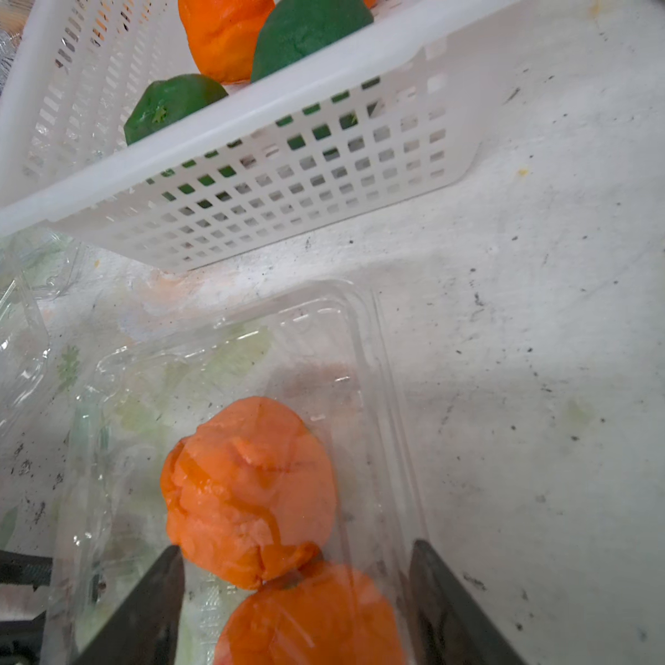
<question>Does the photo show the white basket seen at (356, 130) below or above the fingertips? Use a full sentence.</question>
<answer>The white basket seen at (356, 130) appears above the fingertips in the photo.</answer>
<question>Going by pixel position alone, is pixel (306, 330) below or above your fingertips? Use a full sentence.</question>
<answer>In the picture, pixel (306, 330) is above the fingertips.</answer>
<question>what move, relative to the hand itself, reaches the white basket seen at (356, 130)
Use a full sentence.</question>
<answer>For the tool tip to get to the white basket seen at (356, 130), move it 0.9 inches to the right, 3.7 inches up and 4.0 inches forward.</answer>
